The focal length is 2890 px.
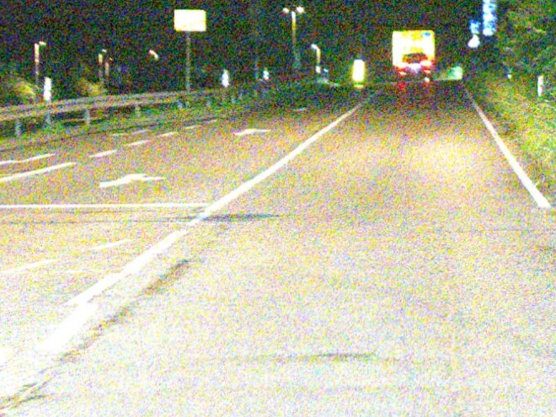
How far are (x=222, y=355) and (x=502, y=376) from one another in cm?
184

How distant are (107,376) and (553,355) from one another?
8.77ft

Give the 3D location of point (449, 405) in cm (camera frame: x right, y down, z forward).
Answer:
(82, 93, 1376)

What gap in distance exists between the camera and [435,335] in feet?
56.5

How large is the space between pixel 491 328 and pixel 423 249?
7462 millimetres

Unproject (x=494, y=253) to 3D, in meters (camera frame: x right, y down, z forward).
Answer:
(1.86, 0.38, 24.88)

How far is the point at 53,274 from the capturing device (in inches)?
885

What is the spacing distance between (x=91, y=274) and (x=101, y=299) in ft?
8.13

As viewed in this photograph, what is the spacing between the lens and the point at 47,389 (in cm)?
1441

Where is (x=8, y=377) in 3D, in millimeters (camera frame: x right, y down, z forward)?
(-1386, 862, 14838)

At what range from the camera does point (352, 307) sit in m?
19.2

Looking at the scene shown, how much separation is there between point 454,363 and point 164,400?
7.49ft

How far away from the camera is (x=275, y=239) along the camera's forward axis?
88.9 ft

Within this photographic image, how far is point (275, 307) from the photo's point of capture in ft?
63.5

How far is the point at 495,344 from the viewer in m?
16.9

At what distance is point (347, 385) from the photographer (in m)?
14.6

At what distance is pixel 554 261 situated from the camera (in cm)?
2367
